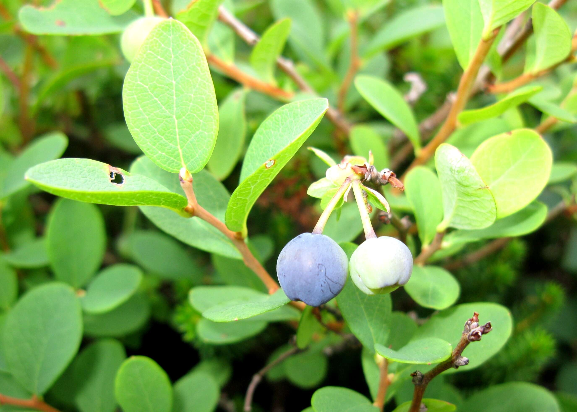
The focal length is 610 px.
The small green leaflet at (x=102, y=185) has a depth from the camera of 7.2 cm.
The distance from the camera to the cluster of two berries at (x=333, y=267) is 7.3 cm.
In camera coordinates, the pale green berry at (x=381, y=265) has a depth of 7.1 cm.
Seen from the camera, the ripe blueberry at (x=312, y=268) lies at a depth of 7.2 cm.
A straight line from the pale green berry at (x=381, y=265) to the small green leaflet at (x=102, y=185) would be 3.4 cm long.
Along the camera's viewing axis, the surface at (x=293, y=288) is 7.4 cm out.
The straight-line distance between the cluster of two berries at (x=333, y=267) and the ripe blueberry at (x=312, y=268) is 0.3 cm.
Relative to the camera, the surface at (x=366, y=311) sits at a depth of 8.7 cm.
